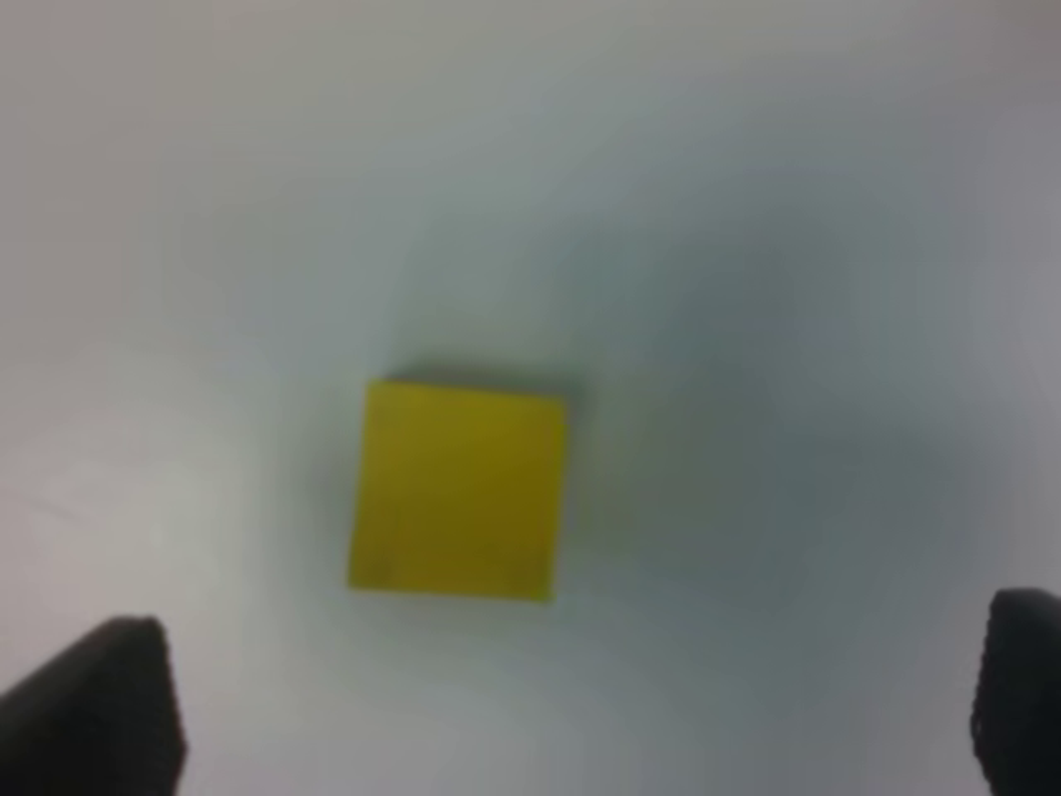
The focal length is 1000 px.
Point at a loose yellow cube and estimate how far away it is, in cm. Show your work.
Location: (460, 488)
Edge pixels: (358, 472), (561, 492)
Apparent span = sqrt((561 - 358)**2 + (492 - 472)**2) = 204 px
Actual span ~ 3.8 cm
Distance from the camera = focal length * actual span / apparent span = 1000 * 3.8 / 204 = 18.6 cm
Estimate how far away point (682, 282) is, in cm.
23.5
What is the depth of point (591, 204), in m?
0.233
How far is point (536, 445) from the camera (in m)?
0.189
